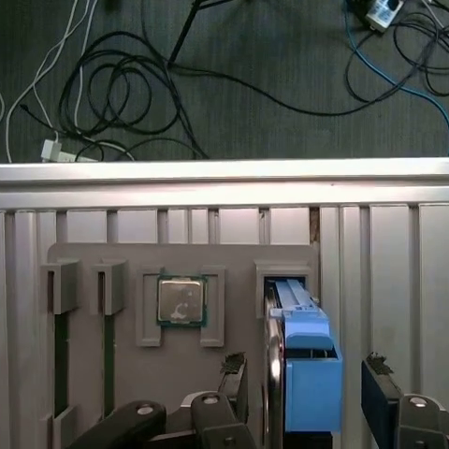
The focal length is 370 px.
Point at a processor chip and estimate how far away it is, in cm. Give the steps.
Location: (181, 301)
Endpoints: (181, 326), (182, 277)
Span in pixels = sqrt((182 - 181)^2 + (326 - 277)^2) = 49 px
Real span ≈ 3.6 cm
Distance = focal length * real span / span in pixels = 370 * 3.6 / 49 = 27.2 cm
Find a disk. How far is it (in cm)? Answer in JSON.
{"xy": [307, 375], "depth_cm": 13.4}
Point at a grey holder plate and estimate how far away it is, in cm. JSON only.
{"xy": [94, 267], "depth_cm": 25.9}
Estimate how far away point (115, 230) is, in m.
0.292
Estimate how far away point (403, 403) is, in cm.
10.3
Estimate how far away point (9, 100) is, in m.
1.126
